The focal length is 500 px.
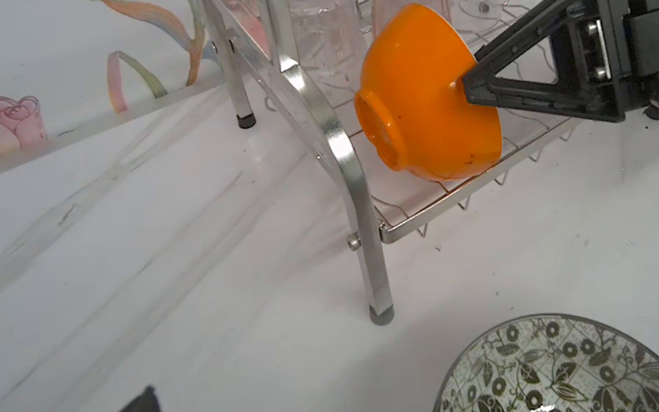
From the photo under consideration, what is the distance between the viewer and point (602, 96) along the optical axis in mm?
231

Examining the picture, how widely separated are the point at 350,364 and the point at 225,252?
129 mm

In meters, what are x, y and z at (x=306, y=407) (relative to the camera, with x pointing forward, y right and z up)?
(0.318, -0.010, -0.109)

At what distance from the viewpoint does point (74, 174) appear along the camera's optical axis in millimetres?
473

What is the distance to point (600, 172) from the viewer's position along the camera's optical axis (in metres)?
0.385

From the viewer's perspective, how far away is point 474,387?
244mm

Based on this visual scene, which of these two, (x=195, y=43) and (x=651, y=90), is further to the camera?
(x=195, y=43)

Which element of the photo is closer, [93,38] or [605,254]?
[605,254]

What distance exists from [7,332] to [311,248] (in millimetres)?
203

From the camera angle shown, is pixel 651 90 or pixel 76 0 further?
pixel 76 0

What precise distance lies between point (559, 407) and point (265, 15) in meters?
0.236

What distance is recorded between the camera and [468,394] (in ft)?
0.793

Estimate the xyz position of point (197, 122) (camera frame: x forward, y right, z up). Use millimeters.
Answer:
(496, -120, 77)

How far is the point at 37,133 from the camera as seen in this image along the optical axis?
1.745 feet

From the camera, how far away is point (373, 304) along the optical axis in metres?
0.328

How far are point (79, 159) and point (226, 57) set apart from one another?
16.2 cm

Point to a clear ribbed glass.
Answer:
(319, 21)

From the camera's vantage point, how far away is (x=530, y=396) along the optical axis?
25.6 cm
